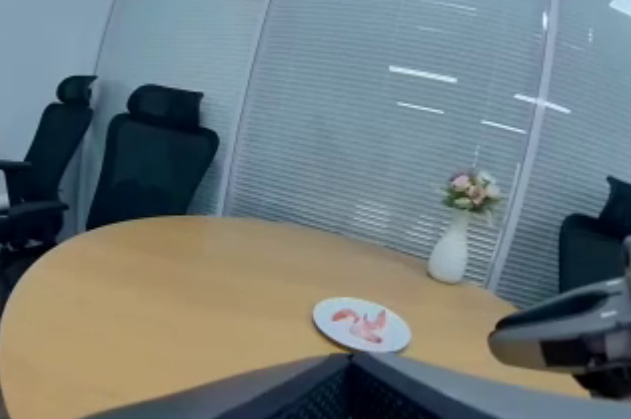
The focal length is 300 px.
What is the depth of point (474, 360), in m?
0.399
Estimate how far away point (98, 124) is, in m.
1.374
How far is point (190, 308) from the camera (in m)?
0.381
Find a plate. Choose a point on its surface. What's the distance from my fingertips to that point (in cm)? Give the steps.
Where the fingertips would meet: at (356, 335), depth ≈ 11.0 cm
Plate: at (362, 324), depth ≈ 44.5 cm
Forward = object depth − fingertip depth = 44.5 − 11.0 = 33.5 cm
Right of the fingertips ≈ 3.3 cm
Down from the fingertips ≈ 14.4 cm
Straight-line distance = √(forward² + right² + down²) = √(33.5² + 3.3² + 14.4²) = 36.6 cm
